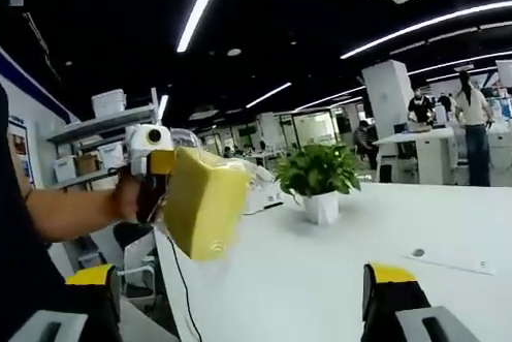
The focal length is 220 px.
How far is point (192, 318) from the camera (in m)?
0.447
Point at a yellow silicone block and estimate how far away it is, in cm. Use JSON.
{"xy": [204, 203], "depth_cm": 15.8}
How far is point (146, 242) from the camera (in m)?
1.373
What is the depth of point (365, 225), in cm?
67.9
